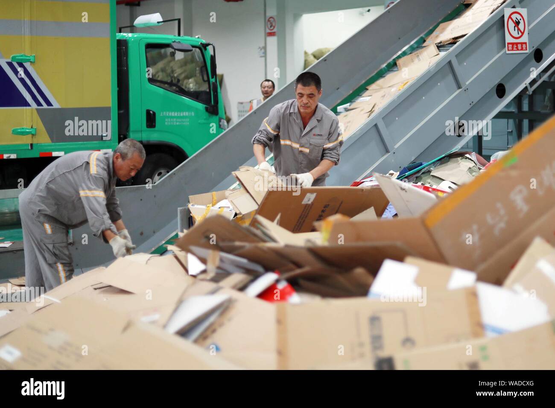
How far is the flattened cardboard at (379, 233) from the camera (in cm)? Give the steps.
Edges: (327, 240), (446, 260)
Actual size ≈ 36.4 cm
Size in the image = sqrt((446 - 327)^2 + (260 - 240)^2) = 121 px
Focal length ≈ 560 px
Distance = focal length * actual size / size in the image = 560 * 36.4 / 121 = 168.5 cm
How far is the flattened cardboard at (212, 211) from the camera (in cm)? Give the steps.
Edges: (190, 213), (234, 213)
Actual size ≈ 30.1 cm
Size in the image = 234 - 190 = 44 px
Distance = focal length * actual size / size in the image = 560 * 30.1 / 44 = 383.1 cm
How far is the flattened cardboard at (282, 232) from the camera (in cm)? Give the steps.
Edges: (254, 222), (322, 241)
Actual size ≈ 26.3 cm
Size in the image = sqrt((322 - 254)^2 + (241 - 222)^2) = 71 px
Distance = focal length * actual size / size in the image = 560 * 26.3 / 71 = 207.4 cm
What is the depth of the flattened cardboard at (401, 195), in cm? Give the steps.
Edges: (373, 174), (436, 202)
Actual size ≈ 29.9 cm
Size in the image = sqrt((436 - 373)^2 + (202 - 174)^2) = 69 px
Distance = focal length * actual size / size in the image = 560 * 29.9 / 69 = 242.7 cm
